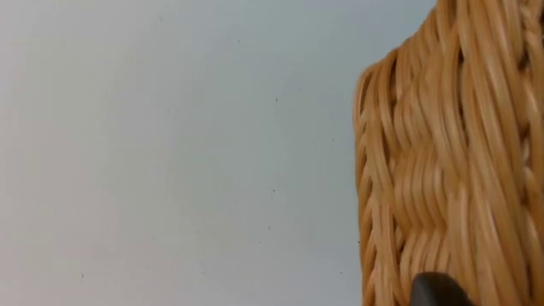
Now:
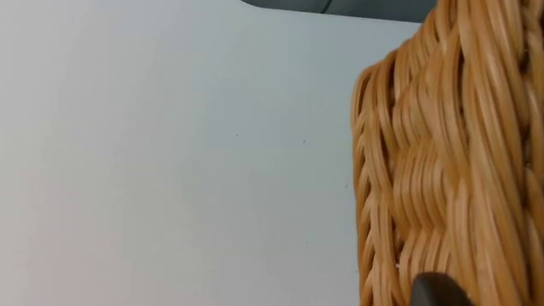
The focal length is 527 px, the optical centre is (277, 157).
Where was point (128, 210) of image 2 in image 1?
[15, 82]
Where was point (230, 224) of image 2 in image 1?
[141, 119]
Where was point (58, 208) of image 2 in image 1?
out of view
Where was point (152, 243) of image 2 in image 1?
[41, 126]
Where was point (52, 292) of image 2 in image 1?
out of view
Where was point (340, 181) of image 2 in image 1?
[271, 92]
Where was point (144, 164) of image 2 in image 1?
[42, 29]
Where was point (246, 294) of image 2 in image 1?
[149, 199]
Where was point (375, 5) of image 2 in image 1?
out of view
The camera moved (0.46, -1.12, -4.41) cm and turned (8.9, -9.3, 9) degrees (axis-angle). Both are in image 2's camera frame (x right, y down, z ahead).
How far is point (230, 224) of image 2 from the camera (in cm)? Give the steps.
In image 1: (141, 119)
Lens distortion: small
With the camera's turn undone = (141, 119) rotated by (-8.9, 9.3, -9) degrees = (231, 215)
Disparity in y = 215 − 224 = -9 px, too small to triangulate
Depth ≈ 38.8 cm
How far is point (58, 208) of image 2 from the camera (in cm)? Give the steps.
In image 1: out of view, so can't triangulate
Depth ≈ 35.6 cm
